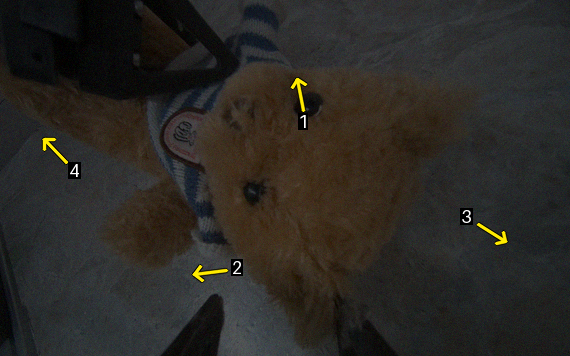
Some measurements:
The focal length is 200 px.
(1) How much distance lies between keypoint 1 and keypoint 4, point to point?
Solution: 54.7 cm
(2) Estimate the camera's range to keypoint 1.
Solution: 8.3 cm
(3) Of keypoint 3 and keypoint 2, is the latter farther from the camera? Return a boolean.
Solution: true
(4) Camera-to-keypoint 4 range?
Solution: 38.7 cm
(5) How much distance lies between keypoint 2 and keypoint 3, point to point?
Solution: 23.7 cm
